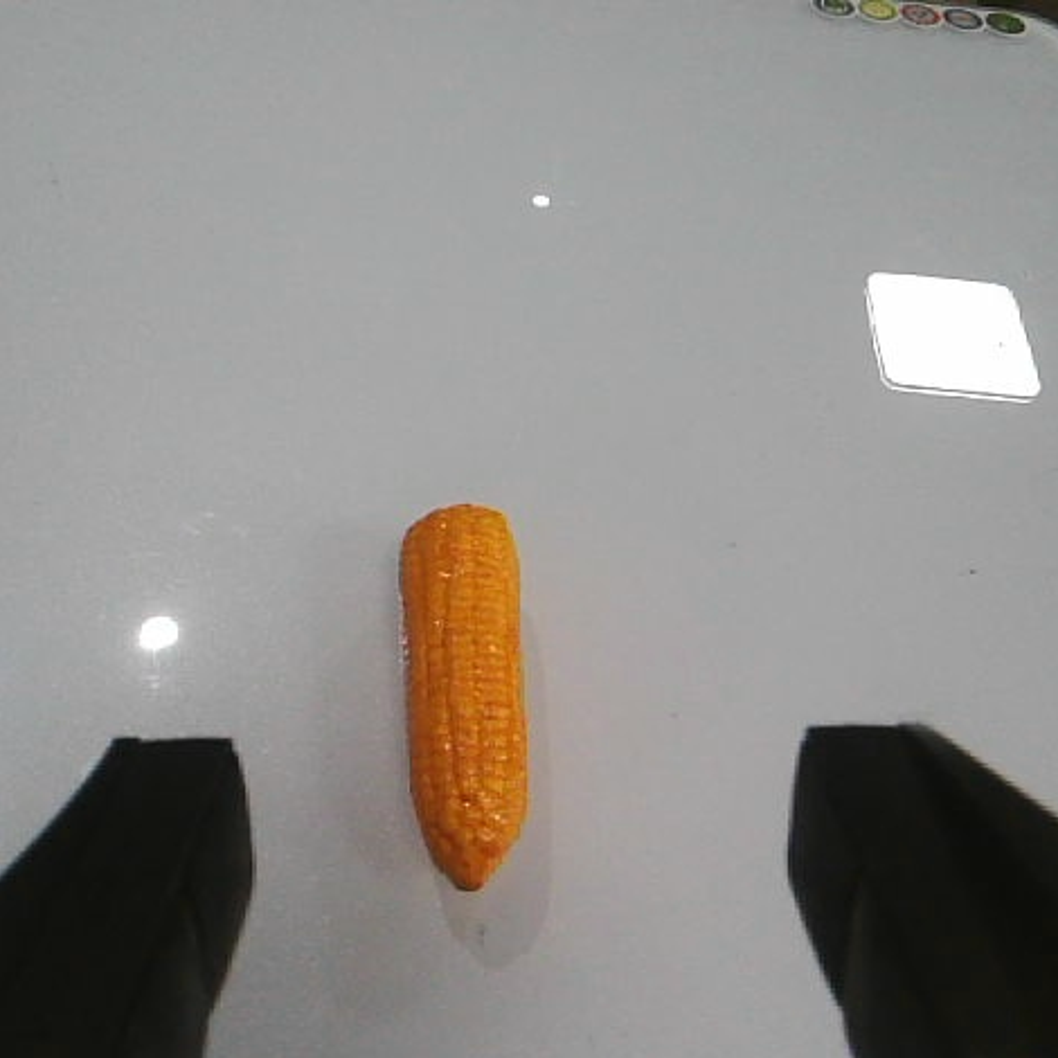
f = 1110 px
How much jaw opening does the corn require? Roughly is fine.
4 centimetres.
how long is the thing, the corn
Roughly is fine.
13 centimetres.
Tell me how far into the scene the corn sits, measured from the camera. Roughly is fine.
39 centimetres.
